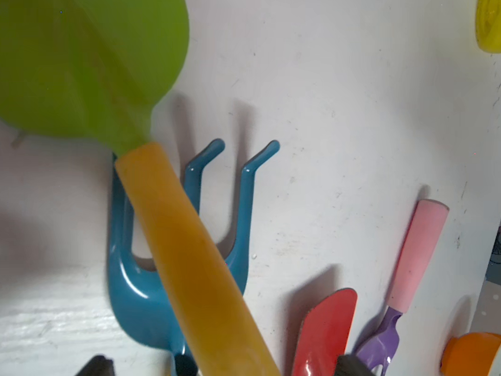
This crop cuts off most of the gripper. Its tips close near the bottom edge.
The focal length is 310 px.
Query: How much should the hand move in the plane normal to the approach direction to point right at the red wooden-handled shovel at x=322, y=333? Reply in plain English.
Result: Go 6.9 centimetres right and 9.6 centimetres down.
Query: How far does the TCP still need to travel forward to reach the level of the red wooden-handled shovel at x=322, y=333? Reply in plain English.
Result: The red wooden-handled shovel: 9.3 centimetres.
